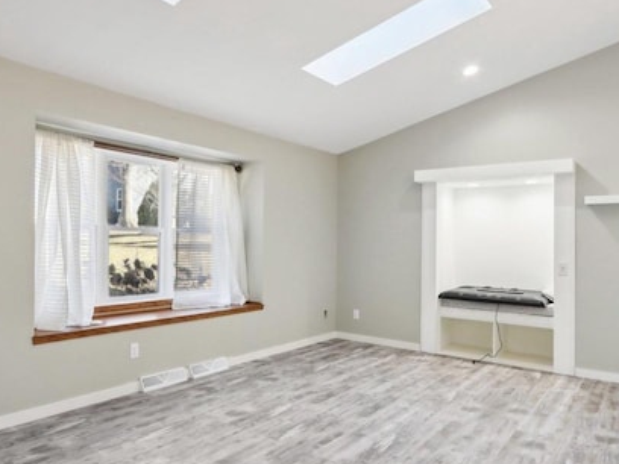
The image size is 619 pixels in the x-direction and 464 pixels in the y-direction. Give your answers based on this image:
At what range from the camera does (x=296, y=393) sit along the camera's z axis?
3.91m

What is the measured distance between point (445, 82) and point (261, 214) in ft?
7.57

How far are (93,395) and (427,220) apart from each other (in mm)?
3770

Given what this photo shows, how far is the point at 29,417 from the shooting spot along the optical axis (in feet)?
10.5

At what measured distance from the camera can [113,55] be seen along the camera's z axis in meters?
3.22

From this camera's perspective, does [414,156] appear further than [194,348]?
Yes

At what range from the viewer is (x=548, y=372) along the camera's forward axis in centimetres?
459

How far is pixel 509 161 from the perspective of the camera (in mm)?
4896

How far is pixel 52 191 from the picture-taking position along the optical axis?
355 centimetres

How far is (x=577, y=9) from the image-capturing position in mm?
3648

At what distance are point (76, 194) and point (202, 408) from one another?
1931 millimetres

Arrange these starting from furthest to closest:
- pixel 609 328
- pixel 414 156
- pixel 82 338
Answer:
pixel 414 156
pixel 609 328
pixel 82 338

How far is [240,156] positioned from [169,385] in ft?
7.70

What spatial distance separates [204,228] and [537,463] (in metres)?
3.57

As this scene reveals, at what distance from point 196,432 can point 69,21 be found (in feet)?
8.86

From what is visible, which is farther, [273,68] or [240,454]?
[273,68]

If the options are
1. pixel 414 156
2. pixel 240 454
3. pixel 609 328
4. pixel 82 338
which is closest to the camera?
pixel 240 454

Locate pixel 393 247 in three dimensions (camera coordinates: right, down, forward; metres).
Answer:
(1.01, 0.19, 5.69)

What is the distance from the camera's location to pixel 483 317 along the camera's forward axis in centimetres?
500

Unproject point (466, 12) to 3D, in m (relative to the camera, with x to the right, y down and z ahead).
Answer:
(1.18, -1.65, 3.53)

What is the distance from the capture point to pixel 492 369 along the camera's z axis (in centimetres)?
473

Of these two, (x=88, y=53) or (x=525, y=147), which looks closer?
(x=88, y=53)

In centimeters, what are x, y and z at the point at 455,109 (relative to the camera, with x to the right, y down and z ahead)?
(163, -136, 524)
